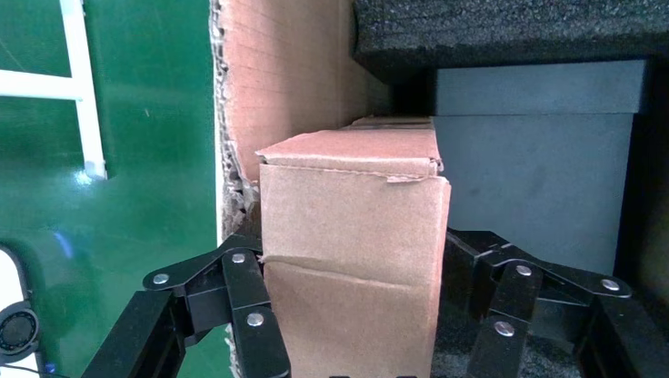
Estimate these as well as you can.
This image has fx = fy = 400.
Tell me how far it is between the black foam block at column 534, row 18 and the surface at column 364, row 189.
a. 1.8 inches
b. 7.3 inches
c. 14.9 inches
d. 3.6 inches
b
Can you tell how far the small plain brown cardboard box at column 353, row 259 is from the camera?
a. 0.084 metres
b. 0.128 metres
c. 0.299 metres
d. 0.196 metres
b
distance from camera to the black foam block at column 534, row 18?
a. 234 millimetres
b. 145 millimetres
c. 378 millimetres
a
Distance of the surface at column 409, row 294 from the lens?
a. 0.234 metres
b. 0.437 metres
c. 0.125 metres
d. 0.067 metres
c
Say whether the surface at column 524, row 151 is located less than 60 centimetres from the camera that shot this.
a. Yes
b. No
a
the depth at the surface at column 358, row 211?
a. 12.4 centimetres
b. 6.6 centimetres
a
